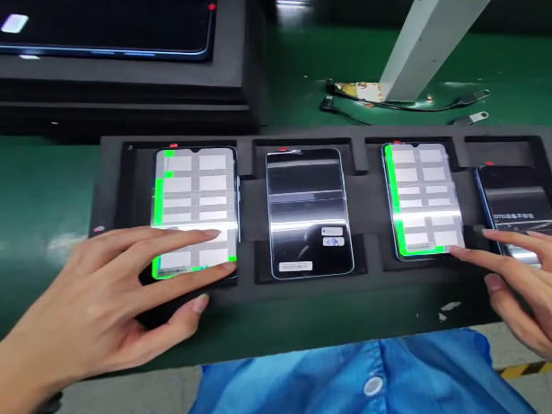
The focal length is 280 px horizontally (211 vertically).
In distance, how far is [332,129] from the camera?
0.30m

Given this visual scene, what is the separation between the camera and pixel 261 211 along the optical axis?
300 mm

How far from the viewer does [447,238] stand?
0.853ft

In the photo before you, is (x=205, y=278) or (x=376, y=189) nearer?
(x=205, y=278)

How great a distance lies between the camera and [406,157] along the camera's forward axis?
279 mm

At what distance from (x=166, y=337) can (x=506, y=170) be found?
1.247ft

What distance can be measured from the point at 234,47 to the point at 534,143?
35.0 centimetres

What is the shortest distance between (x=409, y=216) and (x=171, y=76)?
0.25 m

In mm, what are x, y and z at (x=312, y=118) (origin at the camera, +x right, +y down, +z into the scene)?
(42, -137, 318)

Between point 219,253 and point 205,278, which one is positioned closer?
point 205,278

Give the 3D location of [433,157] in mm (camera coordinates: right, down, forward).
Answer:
(173, -73, 274)

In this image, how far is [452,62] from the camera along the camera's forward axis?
32.9 centimetres

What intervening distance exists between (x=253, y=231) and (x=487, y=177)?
0.891ft

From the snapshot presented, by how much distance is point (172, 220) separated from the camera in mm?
305

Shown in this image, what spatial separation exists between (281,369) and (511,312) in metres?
0.30

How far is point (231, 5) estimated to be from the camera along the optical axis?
0.21 m

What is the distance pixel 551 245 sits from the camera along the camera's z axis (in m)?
0.18

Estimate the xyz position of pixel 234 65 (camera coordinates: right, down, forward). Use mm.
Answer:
(-28, -133, 204)

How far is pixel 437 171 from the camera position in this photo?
0.893ft

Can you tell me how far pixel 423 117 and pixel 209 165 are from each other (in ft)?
0.84

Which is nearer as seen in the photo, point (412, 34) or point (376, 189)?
point (412, 34)
